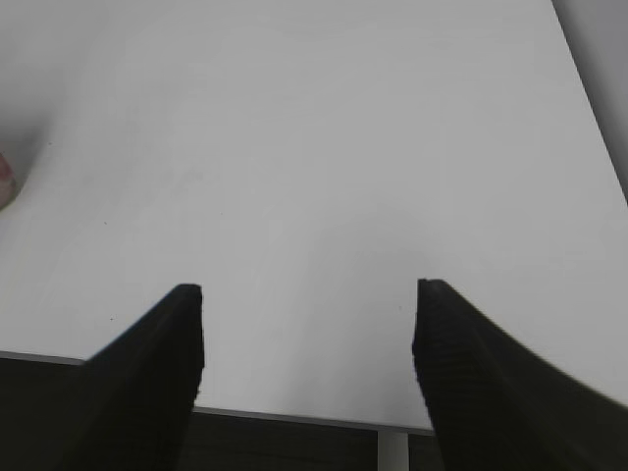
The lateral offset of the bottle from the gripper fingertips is 26 centimetres left.
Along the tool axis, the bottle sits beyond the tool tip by 31 centimetres.
